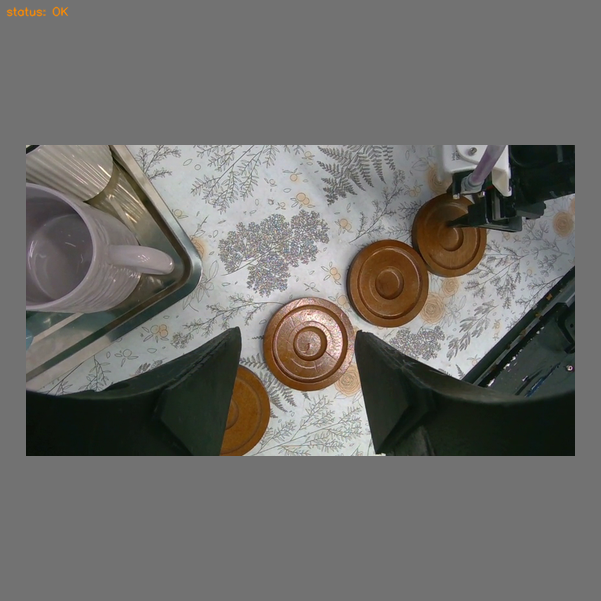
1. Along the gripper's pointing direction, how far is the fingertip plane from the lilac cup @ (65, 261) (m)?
~0.124 m.
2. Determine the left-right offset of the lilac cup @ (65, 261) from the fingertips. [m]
0.232 m left.
